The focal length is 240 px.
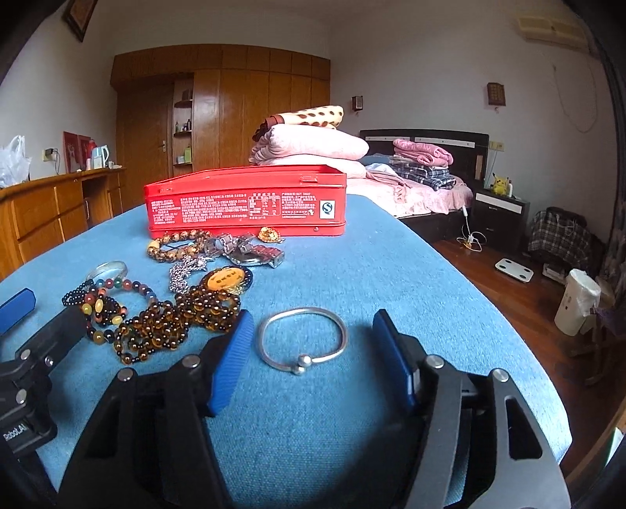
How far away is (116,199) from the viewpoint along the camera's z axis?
157.0 cm

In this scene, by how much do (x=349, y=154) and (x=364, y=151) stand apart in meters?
0.116

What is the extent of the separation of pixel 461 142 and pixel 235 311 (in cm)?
267.1

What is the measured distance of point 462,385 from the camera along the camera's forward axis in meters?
0.061

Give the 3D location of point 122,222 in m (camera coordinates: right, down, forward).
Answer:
(-0.354, -0.063, 0.338)

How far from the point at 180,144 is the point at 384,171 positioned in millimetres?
3003

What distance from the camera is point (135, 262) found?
0.192m

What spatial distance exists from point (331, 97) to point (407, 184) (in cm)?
307.1

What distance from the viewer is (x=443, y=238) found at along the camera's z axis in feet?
5.822

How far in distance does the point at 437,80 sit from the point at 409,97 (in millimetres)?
473

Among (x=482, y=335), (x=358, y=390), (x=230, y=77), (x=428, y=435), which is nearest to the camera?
(x=428, y=435)

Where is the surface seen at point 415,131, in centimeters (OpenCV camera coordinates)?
(119.5, -147.7, 238.0)

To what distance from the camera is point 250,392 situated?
8.5cm

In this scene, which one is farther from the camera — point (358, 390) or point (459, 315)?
point (459, 315)

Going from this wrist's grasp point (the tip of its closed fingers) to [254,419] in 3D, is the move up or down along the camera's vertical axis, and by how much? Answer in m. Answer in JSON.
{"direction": "down", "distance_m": 0.024}

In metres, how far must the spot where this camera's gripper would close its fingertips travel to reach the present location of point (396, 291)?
0.064

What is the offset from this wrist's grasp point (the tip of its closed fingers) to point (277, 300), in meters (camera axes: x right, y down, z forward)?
(-0.023, -0.009, 0.018)

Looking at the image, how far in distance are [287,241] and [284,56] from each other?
4159mm

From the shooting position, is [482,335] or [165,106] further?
[165,106]

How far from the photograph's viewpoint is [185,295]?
13.2 cm

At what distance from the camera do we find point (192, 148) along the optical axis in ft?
9.281

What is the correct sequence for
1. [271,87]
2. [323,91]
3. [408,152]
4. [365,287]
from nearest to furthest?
1. [365,287]
2. [408,152]
3. [271,87]
4. [323,91]

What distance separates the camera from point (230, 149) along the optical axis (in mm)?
3119

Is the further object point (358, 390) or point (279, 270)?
point (279, 270)

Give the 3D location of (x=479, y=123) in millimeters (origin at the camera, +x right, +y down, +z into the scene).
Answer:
(1660, -1336, 1698)

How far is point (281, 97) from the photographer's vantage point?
10.360 feet

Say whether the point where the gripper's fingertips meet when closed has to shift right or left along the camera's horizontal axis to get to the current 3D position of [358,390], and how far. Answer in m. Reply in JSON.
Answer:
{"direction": "right", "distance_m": 0.017}
